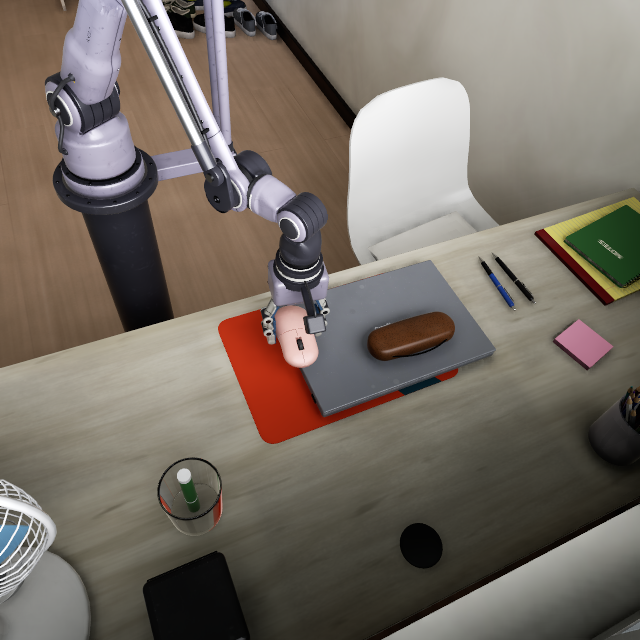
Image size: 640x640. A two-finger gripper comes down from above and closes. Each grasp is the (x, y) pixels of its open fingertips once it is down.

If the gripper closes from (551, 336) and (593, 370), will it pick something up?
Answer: Yes

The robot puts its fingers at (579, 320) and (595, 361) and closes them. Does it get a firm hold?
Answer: No

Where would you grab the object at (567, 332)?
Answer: [[567, 323], [605, 359]]

